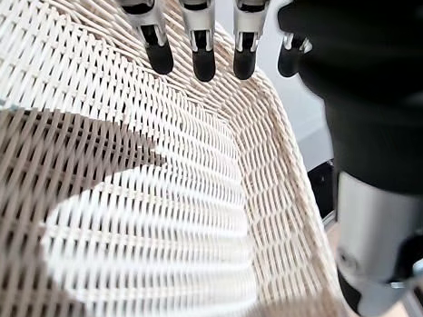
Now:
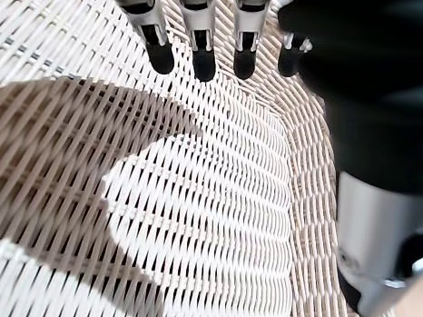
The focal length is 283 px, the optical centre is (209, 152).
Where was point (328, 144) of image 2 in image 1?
[271, 143]
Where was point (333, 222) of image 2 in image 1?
[284, 211]
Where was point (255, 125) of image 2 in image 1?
[206, 133]
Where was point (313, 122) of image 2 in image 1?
[257, 123]
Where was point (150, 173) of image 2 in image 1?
[109, 194]
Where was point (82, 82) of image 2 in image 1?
[29, 113]
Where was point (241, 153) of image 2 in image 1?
[197, 162]
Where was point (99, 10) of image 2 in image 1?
[35, 33]
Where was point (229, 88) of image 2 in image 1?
[178, 101]
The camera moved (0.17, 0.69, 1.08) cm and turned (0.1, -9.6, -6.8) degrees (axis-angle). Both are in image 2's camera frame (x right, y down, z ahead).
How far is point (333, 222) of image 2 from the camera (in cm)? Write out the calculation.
Same point in image 1: (284, 211)
Lens distortion: small
Without the rotation = (284, 211) rotated by (-0.1, 9.6, 6.8) degrees = (329, 227)
Disparity in y = 227 − 222 = 5 px, too small to triangulate
Depth ≈ 21.8 cm
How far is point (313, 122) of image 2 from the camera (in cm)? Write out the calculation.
Same point in image 1: (257, 123)
Lens distortion: small
Without the rotation = (257, 123) rotated by (-0.1, 9.6, 6.8) degrees = (311, 131)
Disparity in y = 131 − 122 = 9 px, too small to triangulate
Depth ≈ 26.4 cm
